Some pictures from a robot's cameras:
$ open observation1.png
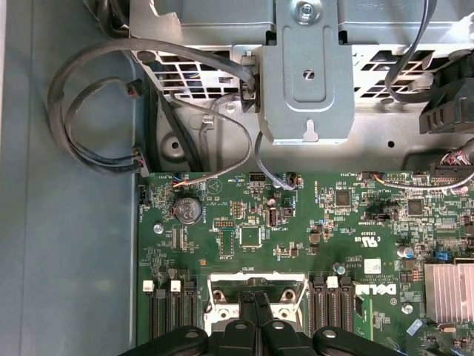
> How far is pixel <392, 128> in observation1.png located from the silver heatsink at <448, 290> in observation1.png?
About 5 in.
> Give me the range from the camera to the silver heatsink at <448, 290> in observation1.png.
About 9 in.
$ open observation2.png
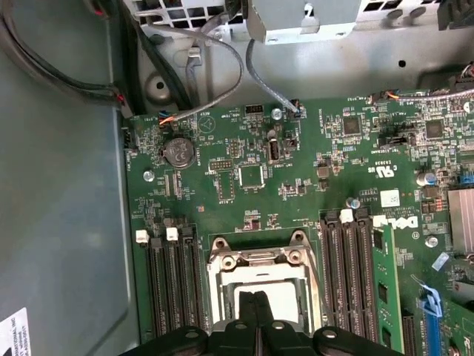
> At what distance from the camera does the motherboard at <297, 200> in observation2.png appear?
About 8 in.
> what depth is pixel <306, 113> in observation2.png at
About 8 in.
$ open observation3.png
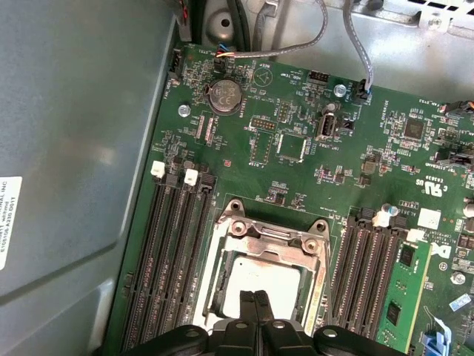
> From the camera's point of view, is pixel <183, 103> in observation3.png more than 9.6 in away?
Nope.
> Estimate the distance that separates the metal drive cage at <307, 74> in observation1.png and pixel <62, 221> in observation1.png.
About 6 in.
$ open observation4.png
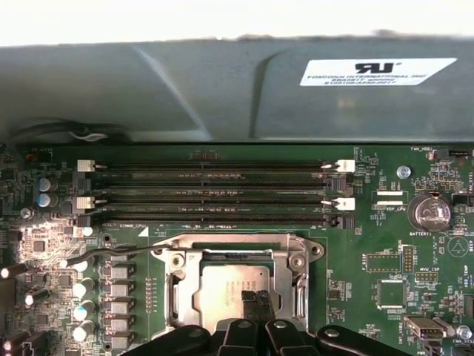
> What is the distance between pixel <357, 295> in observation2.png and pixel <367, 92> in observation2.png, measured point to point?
About 6 in.
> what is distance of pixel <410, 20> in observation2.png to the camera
About 9 in.
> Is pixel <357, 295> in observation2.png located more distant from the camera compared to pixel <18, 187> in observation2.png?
Yep.
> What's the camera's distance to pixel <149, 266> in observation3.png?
About 7 in.
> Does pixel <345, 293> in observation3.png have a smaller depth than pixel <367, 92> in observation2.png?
Yep.
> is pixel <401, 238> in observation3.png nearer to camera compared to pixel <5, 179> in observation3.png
Nope.
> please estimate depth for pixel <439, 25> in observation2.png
About 6 in.
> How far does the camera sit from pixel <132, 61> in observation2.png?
About 9 in.
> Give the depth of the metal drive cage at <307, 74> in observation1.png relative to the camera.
About 6 in.
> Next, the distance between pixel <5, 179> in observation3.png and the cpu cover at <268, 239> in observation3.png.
About 5 in.
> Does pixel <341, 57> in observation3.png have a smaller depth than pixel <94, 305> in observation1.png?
Nope.
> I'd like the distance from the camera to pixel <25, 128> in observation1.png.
About 4 in.
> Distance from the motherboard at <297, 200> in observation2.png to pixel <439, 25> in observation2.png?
About 5 in.
